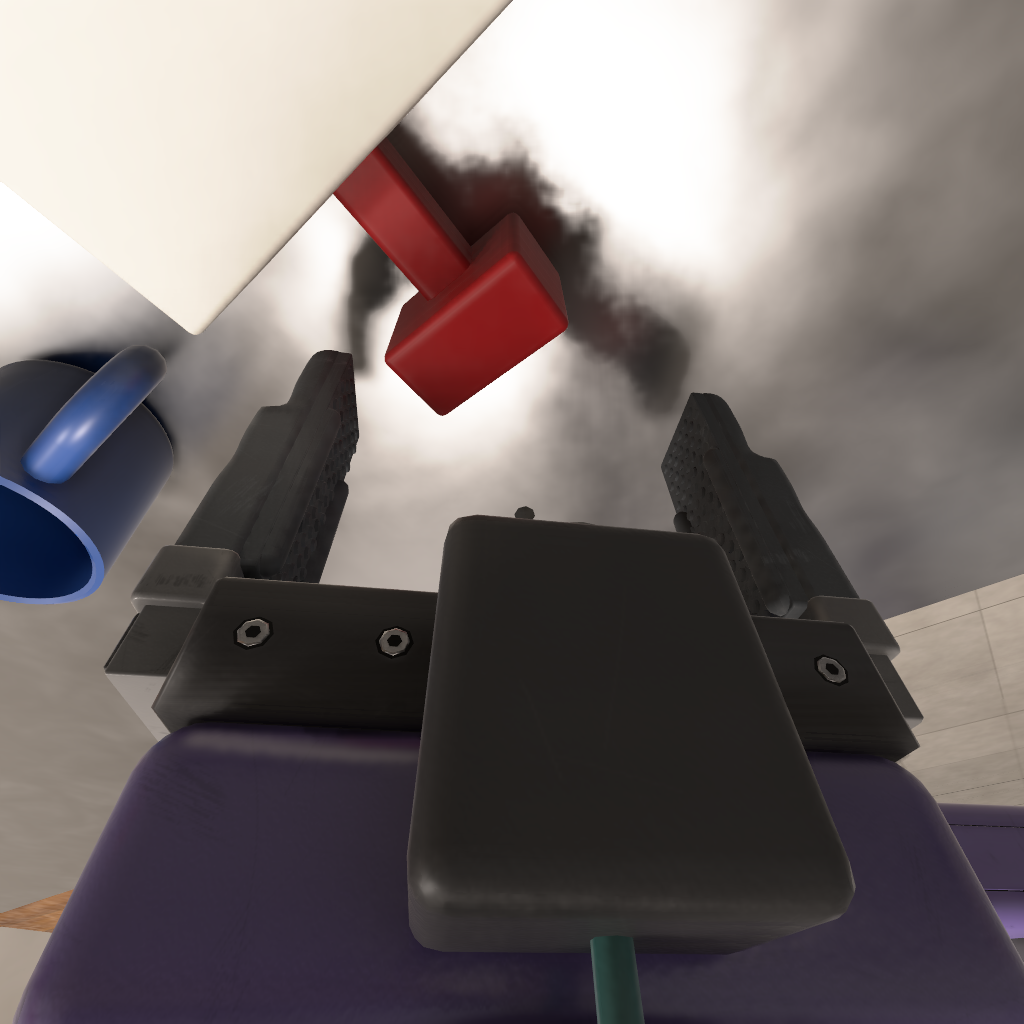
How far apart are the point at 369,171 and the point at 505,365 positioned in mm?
48

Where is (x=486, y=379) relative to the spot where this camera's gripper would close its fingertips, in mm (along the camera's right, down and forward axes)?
(-8, -3, -30)

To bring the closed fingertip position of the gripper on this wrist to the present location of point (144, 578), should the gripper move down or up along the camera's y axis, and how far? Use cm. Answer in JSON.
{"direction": "down", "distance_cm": 3.9}

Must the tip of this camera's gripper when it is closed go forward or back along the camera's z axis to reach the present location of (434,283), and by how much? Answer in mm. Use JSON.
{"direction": "back", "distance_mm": 32}

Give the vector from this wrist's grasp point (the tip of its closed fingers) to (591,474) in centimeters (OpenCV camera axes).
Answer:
(2.8, 1.5, 4.4)

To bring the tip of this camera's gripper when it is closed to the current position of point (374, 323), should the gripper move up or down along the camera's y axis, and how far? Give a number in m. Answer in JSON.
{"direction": "up", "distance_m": 0.028}

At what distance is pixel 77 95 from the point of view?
0.09m

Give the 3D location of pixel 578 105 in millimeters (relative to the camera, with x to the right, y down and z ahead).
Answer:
(16, -95, 123)

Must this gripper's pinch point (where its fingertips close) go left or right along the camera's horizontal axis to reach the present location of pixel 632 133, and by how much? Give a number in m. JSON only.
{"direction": "right", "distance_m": 0.027}

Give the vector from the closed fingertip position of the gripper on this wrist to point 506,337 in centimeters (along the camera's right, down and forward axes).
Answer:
(-0.4, -1.0, -3.7)

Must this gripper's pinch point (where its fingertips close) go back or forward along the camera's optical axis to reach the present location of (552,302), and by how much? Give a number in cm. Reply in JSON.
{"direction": "back", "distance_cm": 4.2}

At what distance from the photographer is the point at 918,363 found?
0.17 meters

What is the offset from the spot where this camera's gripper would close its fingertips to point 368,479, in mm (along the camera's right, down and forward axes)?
(-57, 17, 45)

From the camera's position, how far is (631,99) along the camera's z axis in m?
0.12

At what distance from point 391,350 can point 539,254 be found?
0.140 feet

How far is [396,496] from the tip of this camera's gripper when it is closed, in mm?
73

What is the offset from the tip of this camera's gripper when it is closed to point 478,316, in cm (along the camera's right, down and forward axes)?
(-1.0, -1.4, -4.0)

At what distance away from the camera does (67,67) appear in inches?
3.42

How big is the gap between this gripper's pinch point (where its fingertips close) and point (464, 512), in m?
0.07
